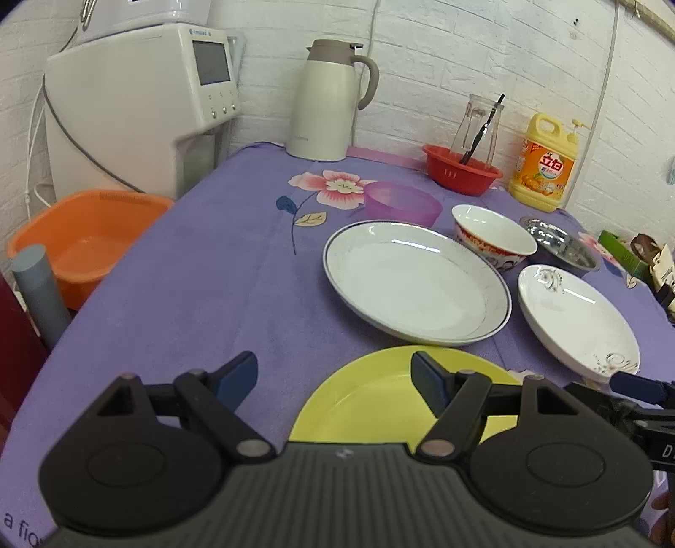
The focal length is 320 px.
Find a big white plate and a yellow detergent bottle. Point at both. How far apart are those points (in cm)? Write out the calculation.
Big white plate: pixel (413, 282), depth: about 29.2 cm
Yellow detergent bottle: pixel (549, 153), depth: about 57.9 cm
Gap across the image: about 50.5 cm
Depth gap = 57.9 - 29.2 = 28.7 cm
Straight-line distance = sqrt(gap across the image^2 + depth gap^2) = sqrt(50.5^2 + 28.7^2) = 58.1 cm
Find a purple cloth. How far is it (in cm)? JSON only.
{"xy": [214, 284], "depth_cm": 24.9}
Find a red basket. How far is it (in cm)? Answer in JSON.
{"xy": [474, 178], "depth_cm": 55.6}
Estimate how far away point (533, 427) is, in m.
0.060
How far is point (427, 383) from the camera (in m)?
0.123
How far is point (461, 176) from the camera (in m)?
0.562
